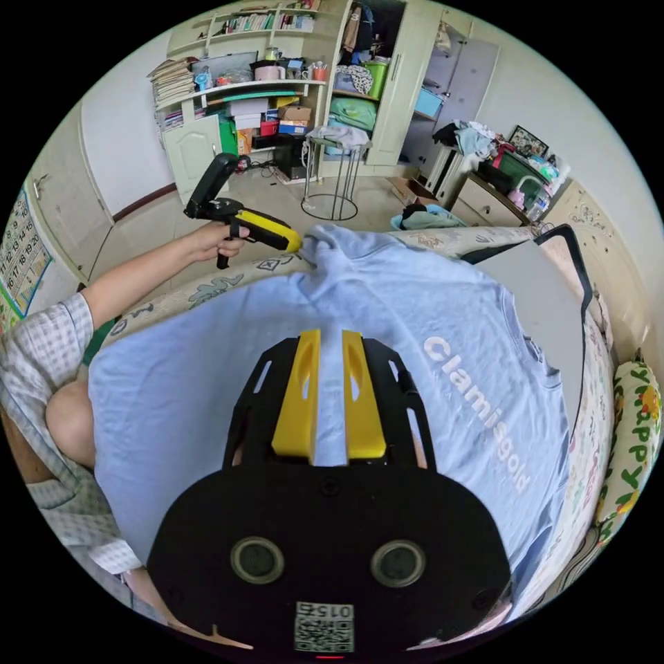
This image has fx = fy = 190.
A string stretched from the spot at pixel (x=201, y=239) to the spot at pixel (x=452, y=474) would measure 440 mm.
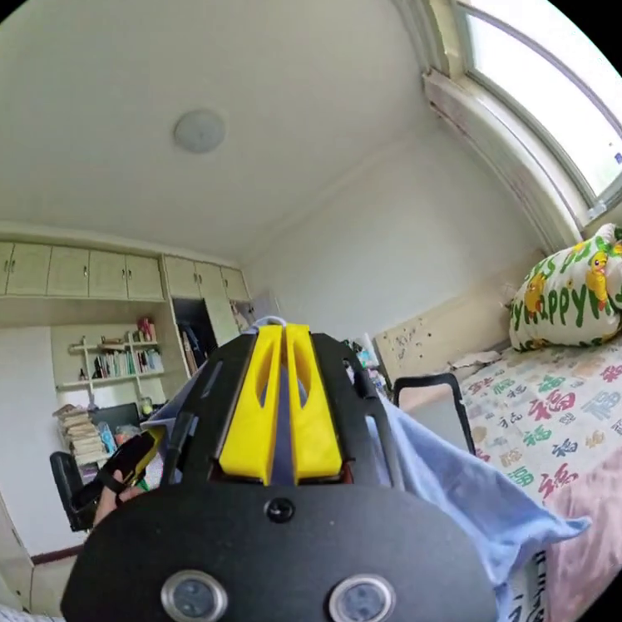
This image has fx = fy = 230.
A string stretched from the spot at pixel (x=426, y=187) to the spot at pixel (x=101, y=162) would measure 3357 mm.
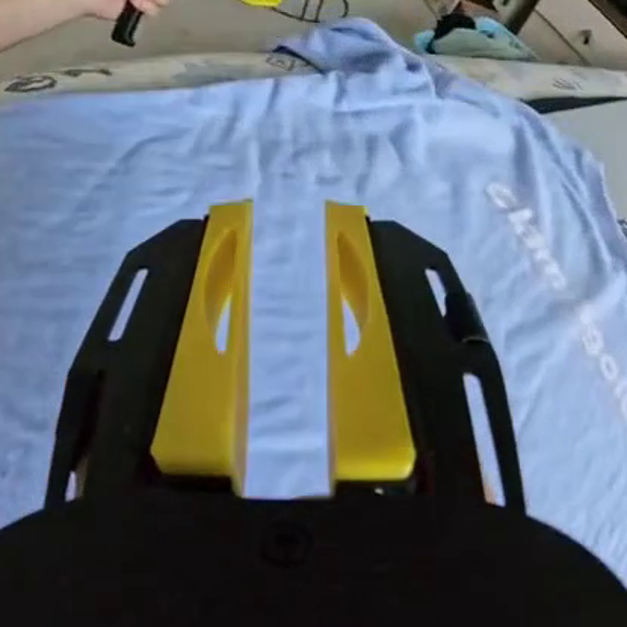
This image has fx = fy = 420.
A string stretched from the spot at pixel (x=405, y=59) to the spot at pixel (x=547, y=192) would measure 239 mm.
